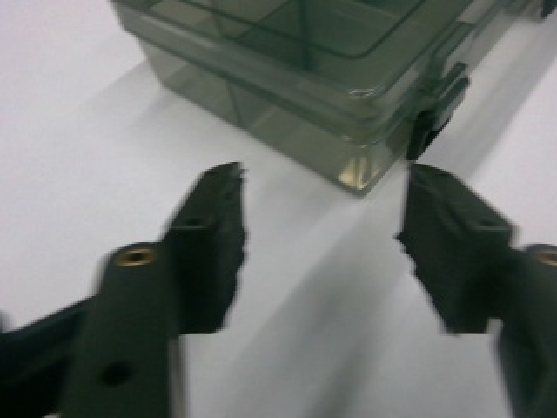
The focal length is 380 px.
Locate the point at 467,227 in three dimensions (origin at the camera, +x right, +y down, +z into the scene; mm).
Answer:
(37, 4, 72)

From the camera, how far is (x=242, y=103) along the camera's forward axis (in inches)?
5.92

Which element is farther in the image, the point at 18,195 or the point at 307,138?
the point at 18,195

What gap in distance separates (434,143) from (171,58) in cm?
11.8

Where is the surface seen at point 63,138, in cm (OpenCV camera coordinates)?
(-10.3, -3.4, 18.6)

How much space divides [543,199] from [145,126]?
0.171 m

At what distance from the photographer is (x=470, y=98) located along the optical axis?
0.536 ft

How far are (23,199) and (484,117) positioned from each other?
201mm

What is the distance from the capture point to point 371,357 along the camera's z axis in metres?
0.111

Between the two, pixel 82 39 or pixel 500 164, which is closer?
pixel 500 164

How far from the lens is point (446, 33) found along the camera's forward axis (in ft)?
0.396

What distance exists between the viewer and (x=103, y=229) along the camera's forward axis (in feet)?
0.500

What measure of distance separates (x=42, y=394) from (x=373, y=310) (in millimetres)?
88

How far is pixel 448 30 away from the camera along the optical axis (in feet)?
0.398

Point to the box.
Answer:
[305,60]

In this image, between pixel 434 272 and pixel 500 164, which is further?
pixel 500 164

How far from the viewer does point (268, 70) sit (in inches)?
4.85

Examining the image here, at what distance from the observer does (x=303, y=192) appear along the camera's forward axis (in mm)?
148
